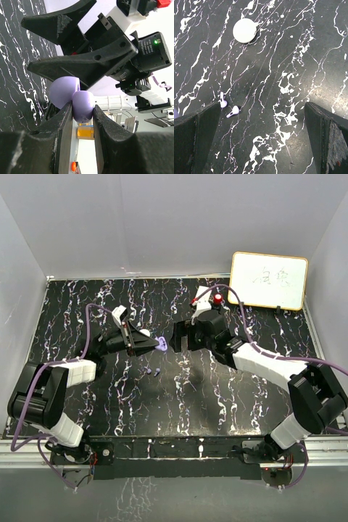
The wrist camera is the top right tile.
Query: Tell me whether the white case located at x=244, y=30 sits left of the fingers.
a) No
b) Yes
Result: b)
Query: Project the fingertip-to-white case located at x=244, y=30 vector onto the approach axis: how long is it?
a) 43.5 cm
b) 29.0 cm
c) 19.3 cm
d) 12.9 cm
Result: c)
